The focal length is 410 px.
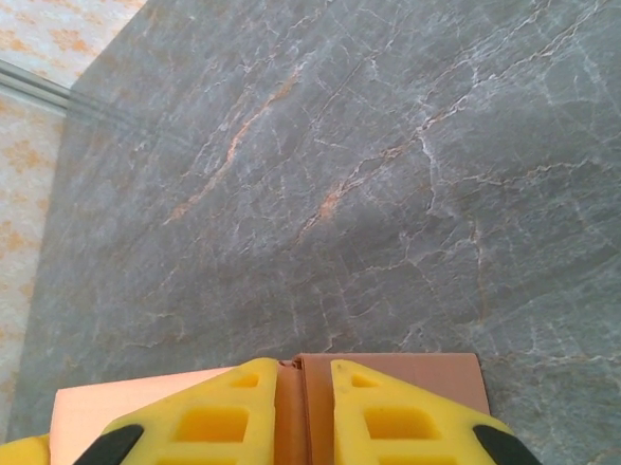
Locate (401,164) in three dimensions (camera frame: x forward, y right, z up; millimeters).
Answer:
(205, 45, 34)

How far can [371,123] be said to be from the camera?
22.3cm

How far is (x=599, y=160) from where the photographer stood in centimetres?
14.8

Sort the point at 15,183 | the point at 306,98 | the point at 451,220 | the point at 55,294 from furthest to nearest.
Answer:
the point at 15,183 → the point at 55,294 → the point at 306,98 → the point at 451,220

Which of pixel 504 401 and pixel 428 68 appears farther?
pixel 428 68

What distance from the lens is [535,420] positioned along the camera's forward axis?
146mm

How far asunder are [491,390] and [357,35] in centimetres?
20.2

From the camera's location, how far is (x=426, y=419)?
0.231 feet

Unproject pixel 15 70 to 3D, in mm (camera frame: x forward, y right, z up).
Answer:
(653, -478, 263)

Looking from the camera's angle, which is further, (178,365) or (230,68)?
(230,68)

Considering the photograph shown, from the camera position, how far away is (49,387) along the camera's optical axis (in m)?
0.46

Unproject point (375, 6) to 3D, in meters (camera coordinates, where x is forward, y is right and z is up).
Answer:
(0.239, 0.038, 0.132)

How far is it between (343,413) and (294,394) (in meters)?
0.02

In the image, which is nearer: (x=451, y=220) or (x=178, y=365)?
(x=451, y=220)

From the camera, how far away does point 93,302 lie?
0.42 meters

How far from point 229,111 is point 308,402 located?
10.97 inches

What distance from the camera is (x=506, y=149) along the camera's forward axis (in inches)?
6.75

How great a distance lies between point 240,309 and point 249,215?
2.46 inches

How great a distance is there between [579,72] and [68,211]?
577 mm

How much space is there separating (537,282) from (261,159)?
0.615 ft

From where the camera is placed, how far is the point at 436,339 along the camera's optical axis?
17.6 centimetres

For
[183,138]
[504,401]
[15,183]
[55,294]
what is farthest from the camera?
[15,183]

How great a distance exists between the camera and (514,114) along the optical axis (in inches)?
6.77
